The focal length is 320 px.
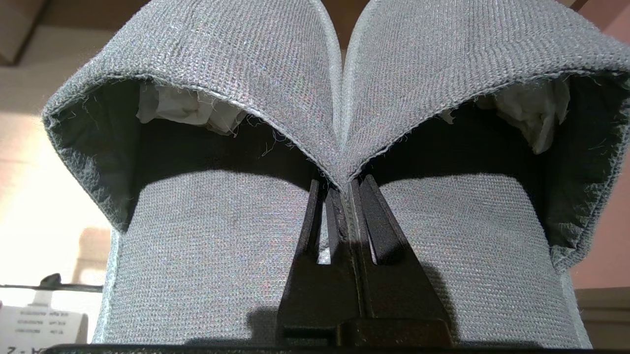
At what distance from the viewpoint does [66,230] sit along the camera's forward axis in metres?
0.66

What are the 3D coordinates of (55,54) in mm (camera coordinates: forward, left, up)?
(805, 664, 320)

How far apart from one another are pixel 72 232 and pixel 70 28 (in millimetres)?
558

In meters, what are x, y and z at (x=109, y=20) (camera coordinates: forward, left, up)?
(0.842, 0.553, 0.426)

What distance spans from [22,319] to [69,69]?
664 millimetres

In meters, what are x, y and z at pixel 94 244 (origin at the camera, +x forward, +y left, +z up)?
(0.647, 0.453, -0.134)

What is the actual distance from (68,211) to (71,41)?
0.47 meters

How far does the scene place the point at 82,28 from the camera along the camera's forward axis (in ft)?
2.73

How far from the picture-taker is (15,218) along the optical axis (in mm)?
663

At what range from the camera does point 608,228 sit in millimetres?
425

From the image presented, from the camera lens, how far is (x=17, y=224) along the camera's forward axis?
2.160 feet

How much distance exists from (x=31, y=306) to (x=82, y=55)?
68.5 centimetres

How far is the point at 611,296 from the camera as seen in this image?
402 millimetres

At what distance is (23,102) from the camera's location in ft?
2.48

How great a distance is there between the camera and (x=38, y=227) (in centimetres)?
65.7

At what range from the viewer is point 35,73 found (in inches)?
30.92

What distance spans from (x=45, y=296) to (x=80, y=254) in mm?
299
